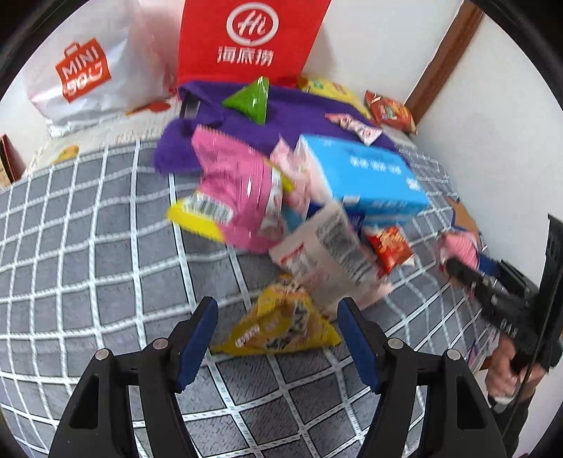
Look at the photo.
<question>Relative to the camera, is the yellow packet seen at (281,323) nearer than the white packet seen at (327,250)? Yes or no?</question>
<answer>yes</answer>
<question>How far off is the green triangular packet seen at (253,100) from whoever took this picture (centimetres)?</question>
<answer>around 26.0 centimetres</answer>
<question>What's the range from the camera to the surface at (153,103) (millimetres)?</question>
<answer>around 273 millimetres</answer>
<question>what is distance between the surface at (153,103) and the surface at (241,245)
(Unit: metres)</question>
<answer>around 0.328 metres</answer>
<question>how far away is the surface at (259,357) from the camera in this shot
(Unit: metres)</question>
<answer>around 0.135 metres</answer>
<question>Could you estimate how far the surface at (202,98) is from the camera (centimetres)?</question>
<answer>around 25.5 centimetres</answer>
